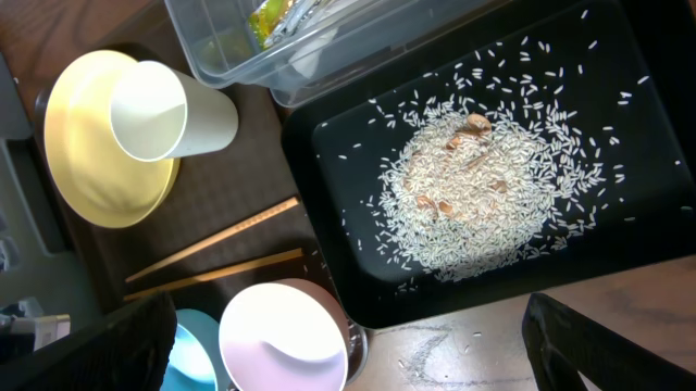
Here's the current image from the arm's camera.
<question>In this wrist-cam shot, is the white bowl located at (284,324) on the left or the right side of the fingers? Reply in plain English.</question>
<answer>Left.</answer>
<question>In this wrist-cam shot, is the black tray located at (644,30) on the left or the right side of the fingers? Reply in plain English.</question>
<answer>Right.</answer>
<question>In this wrist-cam shot, is the yellow plate located at (114,188) on the left or the right side of the fingers? Reply in plain English.</question>
<answer>Left.</answer>
<question>After a 20 cm push forward along its pointing axis, is the end effector still shy of the yellow plate located at (114,188)? Yes or no?</question>
<answer>yes</answer>
<question>Along the tool's pointing axis, how far past the tip is the white bowl located at (284,324)? Reply in plain English.</question>
<answer>18.4 cm in the pointing direction.</answer>
<question>fingertips to the black tray located at (644,30), forward component along the tool axis only? Reply in plain English.</question>
<answer>The black tray located at (644,30): 18.6 cm.</answer>
